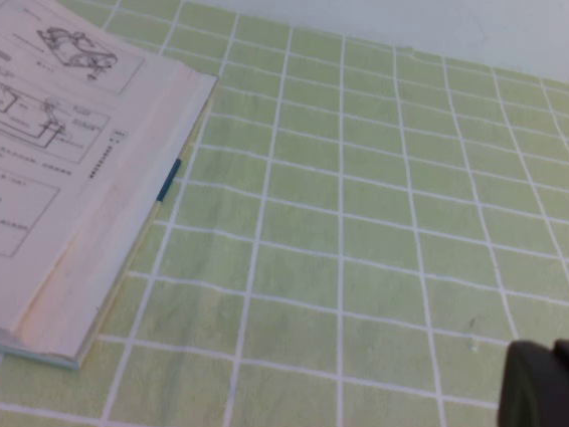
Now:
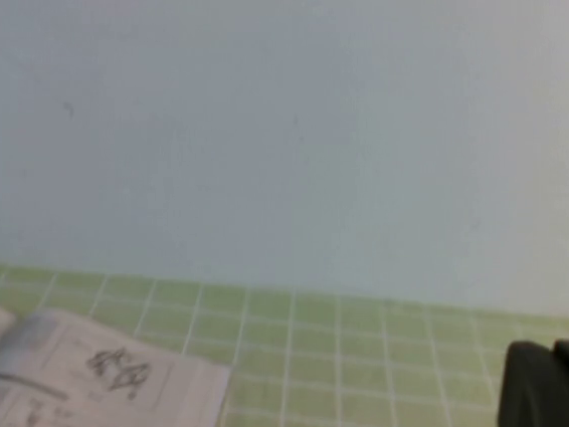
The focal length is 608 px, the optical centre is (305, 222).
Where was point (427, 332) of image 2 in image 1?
[443, 81]
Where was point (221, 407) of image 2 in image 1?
[202, 109]
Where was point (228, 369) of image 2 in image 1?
[212, 79]
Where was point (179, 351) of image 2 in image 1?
[152, 54]
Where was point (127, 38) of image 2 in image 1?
out of view
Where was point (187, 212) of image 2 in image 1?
out of view
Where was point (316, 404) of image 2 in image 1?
[314, 122]
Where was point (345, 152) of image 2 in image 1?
out of view
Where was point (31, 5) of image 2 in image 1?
out of view
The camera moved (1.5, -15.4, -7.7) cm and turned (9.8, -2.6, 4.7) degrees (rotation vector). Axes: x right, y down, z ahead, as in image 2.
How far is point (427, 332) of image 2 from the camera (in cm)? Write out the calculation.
Same point in image 1: (443, 81)
Lens distortion: small
Without the rotation = (443, 81) rotated by (-9.8, 2.6, -4.7) degrees = (461, 175)
Disparity in y = 175 - 332 = -157 px
Pixels from centre = 175 - 222 = -47 px
Depth = (focal length · move down - pixels from centre · move ahead) / disparity = (608 · (-15.4) - (-47) · (-7.7)) / (-157) = (-9363.2 - 361.9) / (-157) = -9725.1 / (-157) = 61.9 cm
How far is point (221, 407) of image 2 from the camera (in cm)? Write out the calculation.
Same point in image 1: (202, 109)
Lens distortion: small
Without the rotation = (202, 109) rotated by (-9.8, 2.6, -4.7) degrees = (227, 222)
Disparity in y = 222 - 407 = -185 px
Pixels from centre = 222 - 222 = 0 px
Depth = (focal length · move down - pixels from centre · move ahead) / disparity = (608 · (-15.4) - 0 · (-7.7)) / (-185) = (-9363.2 - 0) / (-185) = -9363.2 / (-185) = 50.6 cm
